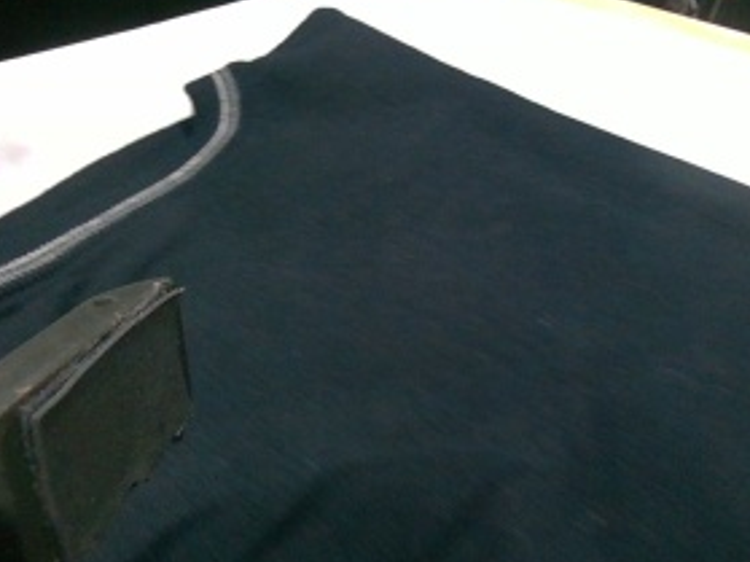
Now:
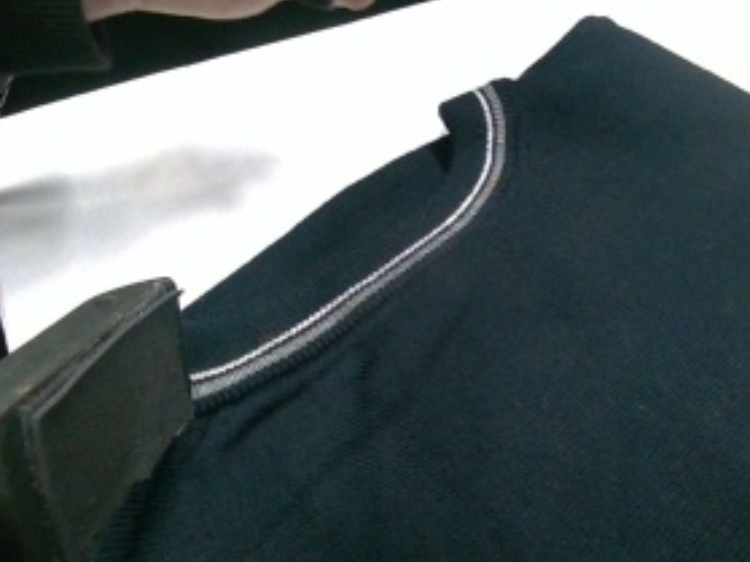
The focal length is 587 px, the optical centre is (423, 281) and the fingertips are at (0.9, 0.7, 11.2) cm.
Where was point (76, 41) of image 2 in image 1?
out of view
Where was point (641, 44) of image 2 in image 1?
[361, 29]
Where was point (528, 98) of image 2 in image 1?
[259, 76]
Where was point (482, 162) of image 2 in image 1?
[214, 130]
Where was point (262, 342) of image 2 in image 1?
out of view
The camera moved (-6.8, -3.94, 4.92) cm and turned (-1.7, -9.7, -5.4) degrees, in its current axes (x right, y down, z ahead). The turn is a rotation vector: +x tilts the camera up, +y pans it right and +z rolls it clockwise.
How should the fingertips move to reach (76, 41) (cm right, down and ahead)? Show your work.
Same point in image 1: out of view, so can't triangulate
Estimated depth ~ 18.5 cm
Right of the camera ~ -11.1 cm
Down from the camera ~ -7.7 cm
From the fingertips = (right, down, depth) - fingertips = (-11.1, -7.7, 18.5) - (0.9, 0.7, 11.2) = (-12.0, -8.4, 7.3) cm
Is that point where the fingertips would close? no
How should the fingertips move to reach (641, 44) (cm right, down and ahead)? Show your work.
Same point in image 1: (361, 29)
Lens distortion: small
Corrected for the turn = (361, 29) rotated by (1.7, 9.7, 5.4) degrees = (486, 8)
Parallax in x = 486 - 641 = -155 px
Pixels from centre = 486 - 423 = 63 px
Depth = (focal length * move right - pixels from centre * move ahead) / parallax = (587 * (-6.8) - 63 * 4.92) / (-155) = (-3991.6 - 309.96) / (-155) = -4301.56 / (-155) = 27.8 cm
Right of the camera = (x - centre x) * depth / focal length = (641 - 423) * 27.8 / 587 = 10.3 cm
Down from the camera = (y - centre y) * depth / focal length = (44 - 281) * 27.8 / 587 = -11.2 cm
From the fingertips = (right, down, depth) - fingertips = (10.3, -11.2, 27.8) - (0.9, 0.7, 11.2) = (9.4, -11.9, 16.6) cm
Is that point where the fingertips would close? no
